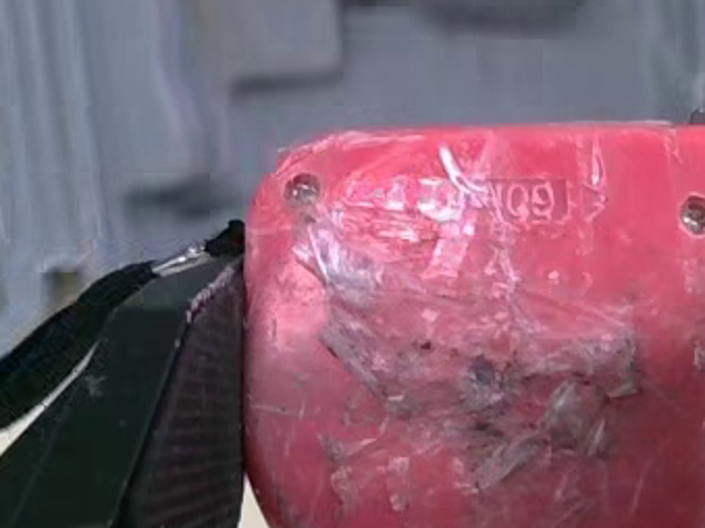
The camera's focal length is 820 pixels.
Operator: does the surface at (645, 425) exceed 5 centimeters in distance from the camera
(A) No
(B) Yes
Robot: (B) Yes
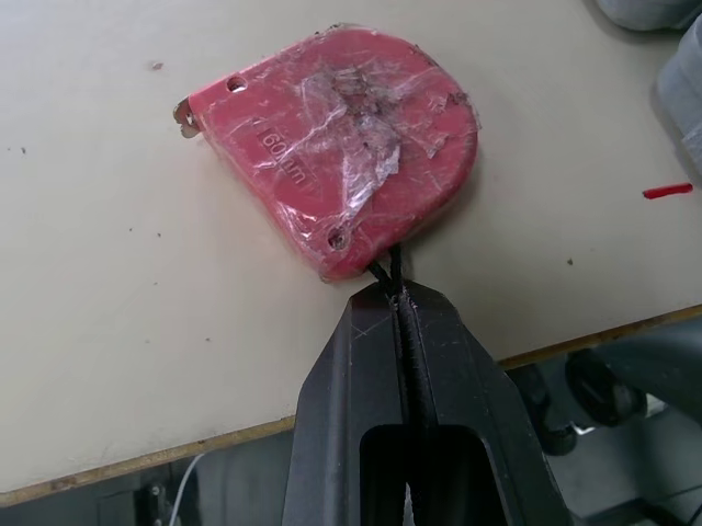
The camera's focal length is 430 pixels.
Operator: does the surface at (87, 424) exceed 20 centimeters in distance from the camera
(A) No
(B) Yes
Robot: (A) No
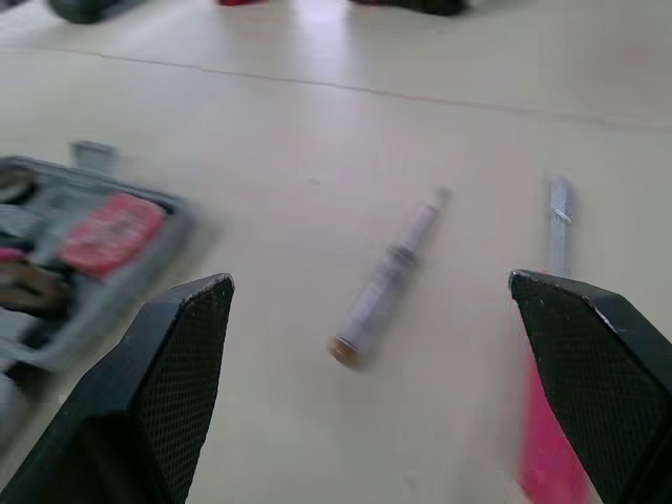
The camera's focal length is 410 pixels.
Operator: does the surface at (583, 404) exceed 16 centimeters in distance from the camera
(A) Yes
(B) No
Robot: (B) No
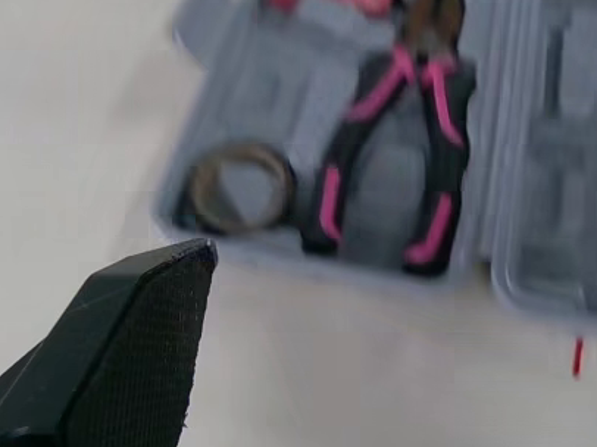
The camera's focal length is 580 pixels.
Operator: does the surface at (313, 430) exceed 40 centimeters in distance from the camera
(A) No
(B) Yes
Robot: (A) No
